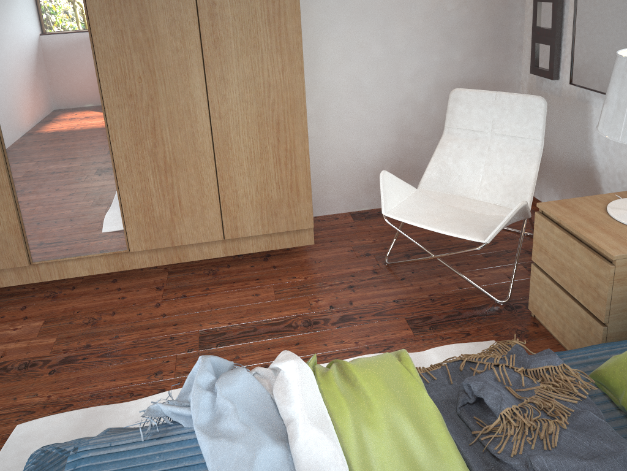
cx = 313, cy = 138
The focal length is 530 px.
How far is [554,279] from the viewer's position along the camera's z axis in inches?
79.6

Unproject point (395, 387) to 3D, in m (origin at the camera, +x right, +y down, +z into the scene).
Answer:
(0.21, 0.64, 1.38)

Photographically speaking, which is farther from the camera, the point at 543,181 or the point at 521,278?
the point at 543,181

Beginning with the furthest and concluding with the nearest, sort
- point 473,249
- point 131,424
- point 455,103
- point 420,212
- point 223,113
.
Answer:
point 455,103, point 420,212, point 223,113, point 473,249, point 131,424

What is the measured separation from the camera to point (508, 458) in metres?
1.17

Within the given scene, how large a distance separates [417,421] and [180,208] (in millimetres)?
1521

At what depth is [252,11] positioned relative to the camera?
2.29m

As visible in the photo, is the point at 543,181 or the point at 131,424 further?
the point at 543,181

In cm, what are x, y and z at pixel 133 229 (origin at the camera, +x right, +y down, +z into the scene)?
(-83, 42, 247)

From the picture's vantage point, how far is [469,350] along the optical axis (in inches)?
80.0

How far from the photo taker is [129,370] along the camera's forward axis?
2066 millimetres

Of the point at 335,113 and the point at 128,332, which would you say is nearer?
the point at 128,332

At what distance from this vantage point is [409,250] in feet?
9.25

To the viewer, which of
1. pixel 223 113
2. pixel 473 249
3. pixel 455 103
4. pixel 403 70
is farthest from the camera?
pixel 403 70

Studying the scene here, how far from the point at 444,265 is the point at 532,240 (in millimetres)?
554

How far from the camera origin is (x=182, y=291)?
8.44 feet

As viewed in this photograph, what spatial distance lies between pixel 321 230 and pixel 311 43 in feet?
3.52

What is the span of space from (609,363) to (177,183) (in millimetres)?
1787

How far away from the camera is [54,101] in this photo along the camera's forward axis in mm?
2266

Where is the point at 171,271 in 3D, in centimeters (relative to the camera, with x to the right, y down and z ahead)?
(-73, 69, 275)

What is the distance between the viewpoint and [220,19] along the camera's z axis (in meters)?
2.28

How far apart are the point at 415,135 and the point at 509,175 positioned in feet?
2.42

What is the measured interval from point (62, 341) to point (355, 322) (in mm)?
1239
